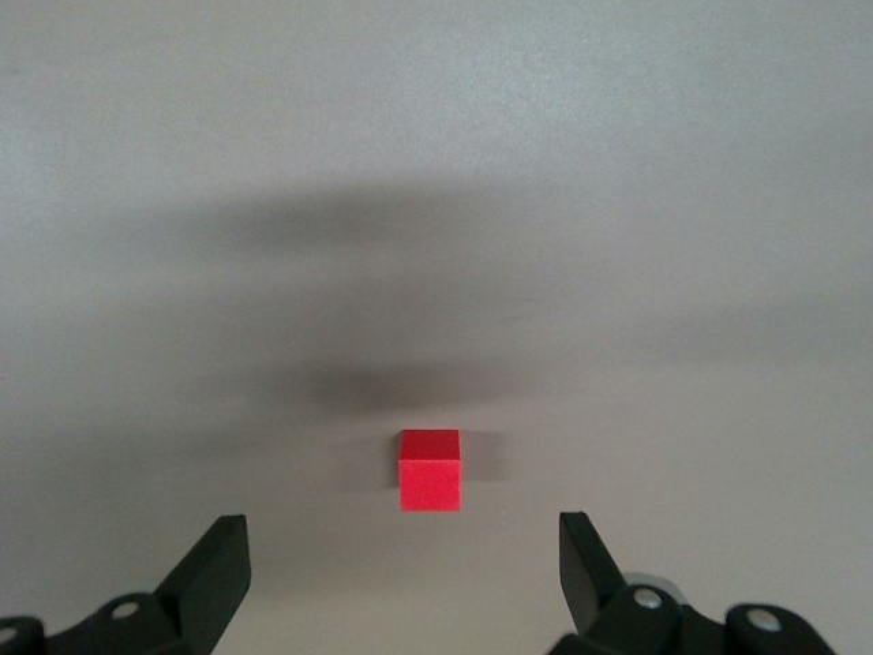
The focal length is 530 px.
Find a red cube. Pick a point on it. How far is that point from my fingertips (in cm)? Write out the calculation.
Where the fingertips would meet: at (404, 521), depth: about 16.4 cm
Red cube: at (428, 471), depth: about 29.8 cm
Forward = object depth - fingertip depth = 29.8 - 16.4 = 13.4 cm
Right of the fingertips: about 0.5 cm
Down from the fingertips: about 2.0 cm
Distance = sqrt(forward^2 + right^2 + down^2) = sqrt(13.4^2 + 0.5^2 + 2.0^2) = 13.6 cm
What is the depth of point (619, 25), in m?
0.256
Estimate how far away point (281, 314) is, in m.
0.303
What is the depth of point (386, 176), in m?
0.279
